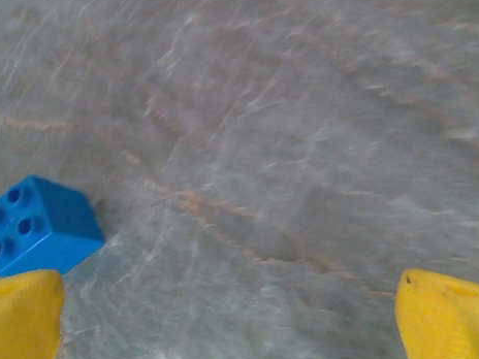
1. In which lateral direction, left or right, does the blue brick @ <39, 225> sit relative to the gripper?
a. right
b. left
b.
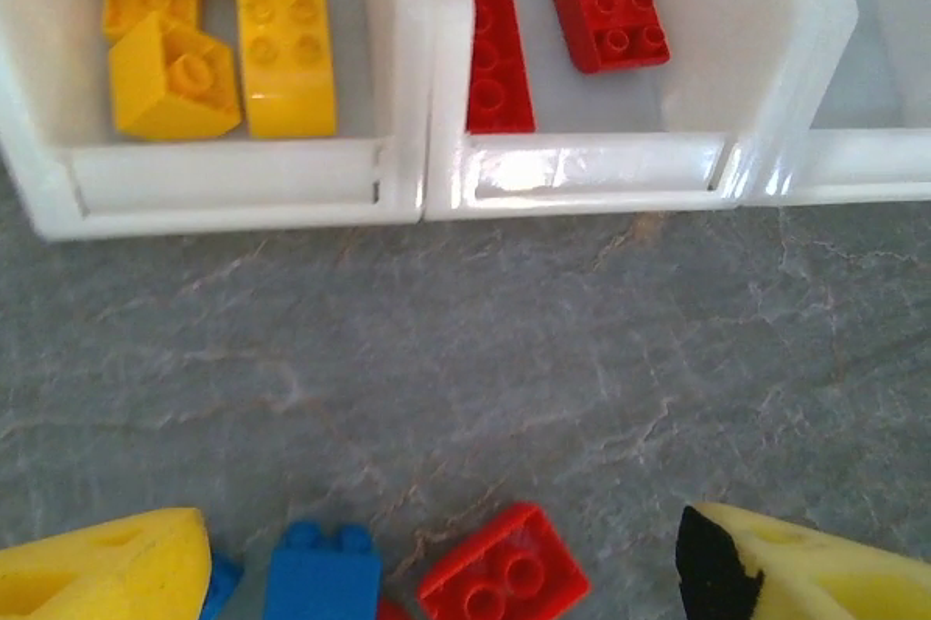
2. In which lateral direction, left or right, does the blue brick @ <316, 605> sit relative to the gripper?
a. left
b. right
a.
